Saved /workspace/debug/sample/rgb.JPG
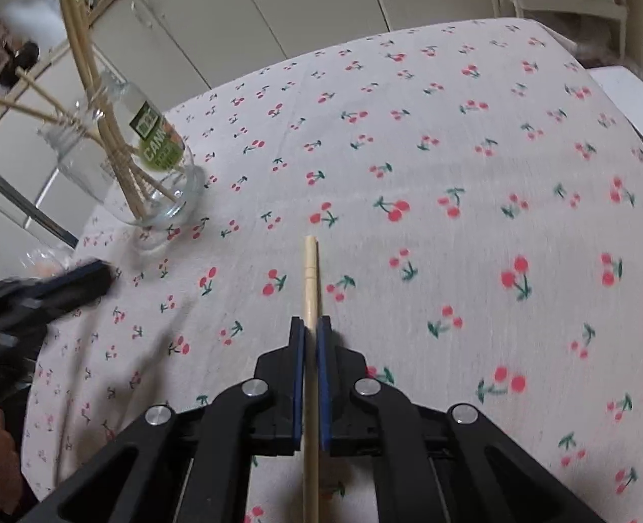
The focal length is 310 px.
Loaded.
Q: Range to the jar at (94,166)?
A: 15.5 cm
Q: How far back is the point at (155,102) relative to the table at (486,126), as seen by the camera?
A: 101.3 cm
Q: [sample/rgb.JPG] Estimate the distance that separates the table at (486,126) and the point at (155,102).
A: 148.7 cm
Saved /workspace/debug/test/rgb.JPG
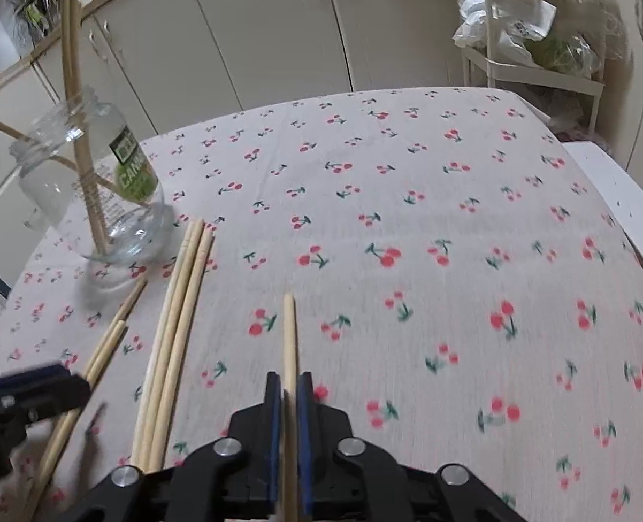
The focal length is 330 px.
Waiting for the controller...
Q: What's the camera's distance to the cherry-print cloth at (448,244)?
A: 16.1 cm
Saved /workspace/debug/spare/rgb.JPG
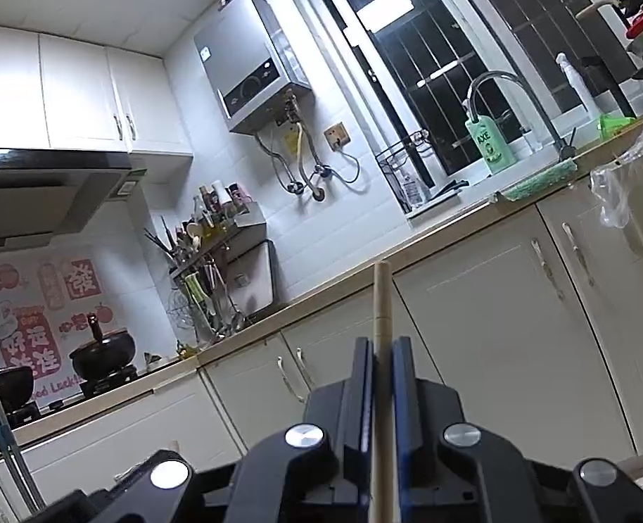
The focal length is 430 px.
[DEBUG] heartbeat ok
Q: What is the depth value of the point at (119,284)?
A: 186.9 cm
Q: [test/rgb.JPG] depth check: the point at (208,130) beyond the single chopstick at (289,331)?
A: Yes
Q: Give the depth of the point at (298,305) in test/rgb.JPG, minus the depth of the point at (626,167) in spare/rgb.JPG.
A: -44.6 cm
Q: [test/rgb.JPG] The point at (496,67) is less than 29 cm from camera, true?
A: No
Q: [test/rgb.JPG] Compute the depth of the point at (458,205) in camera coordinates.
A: 17.7 cm
